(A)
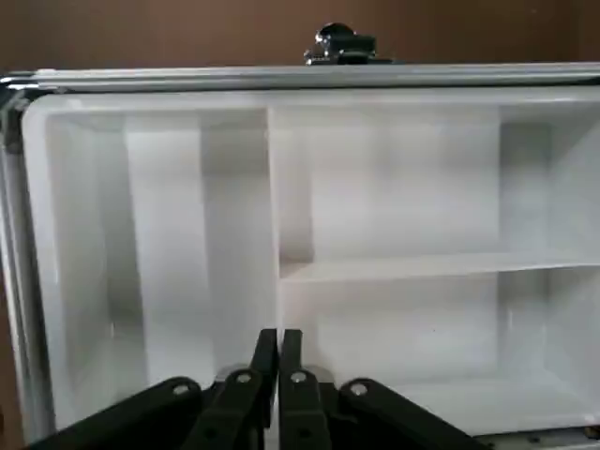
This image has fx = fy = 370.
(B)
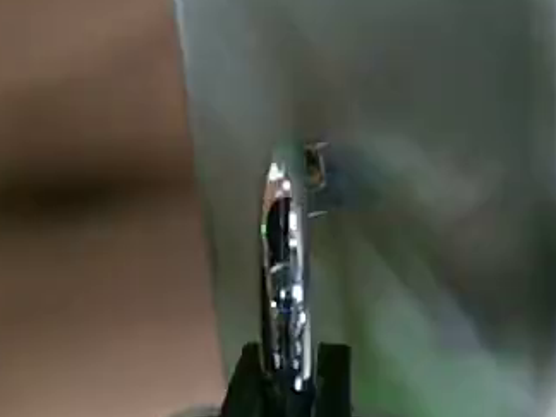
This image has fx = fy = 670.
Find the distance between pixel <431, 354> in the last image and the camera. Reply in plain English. I'd estimate 162 mm.
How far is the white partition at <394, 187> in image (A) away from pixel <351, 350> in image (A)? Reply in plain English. I'd say 83 mm.
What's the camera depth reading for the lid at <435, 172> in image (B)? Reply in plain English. The depth is 147 mm.
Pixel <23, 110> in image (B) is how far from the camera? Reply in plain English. About 374 mm.
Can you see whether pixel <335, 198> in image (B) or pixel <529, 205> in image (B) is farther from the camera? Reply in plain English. I think pixel <335, 198> in image (B).
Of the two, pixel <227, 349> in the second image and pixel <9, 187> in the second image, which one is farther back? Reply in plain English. That would be pixel <9, 187> in the second image.
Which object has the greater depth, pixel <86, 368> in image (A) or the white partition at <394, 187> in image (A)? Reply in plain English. The white partition at <394, 187> in image (A) is deeper.
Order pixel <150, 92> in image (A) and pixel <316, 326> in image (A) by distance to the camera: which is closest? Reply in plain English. Pixel <150, 92> in image (A) is in front.
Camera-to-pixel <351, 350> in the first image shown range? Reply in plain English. Roughly 182 mm.
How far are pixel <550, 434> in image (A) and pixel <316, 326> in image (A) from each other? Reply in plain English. My estimate is 112 mm.
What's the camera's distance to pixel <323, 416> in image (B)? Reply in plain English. I'd say 121 mm.
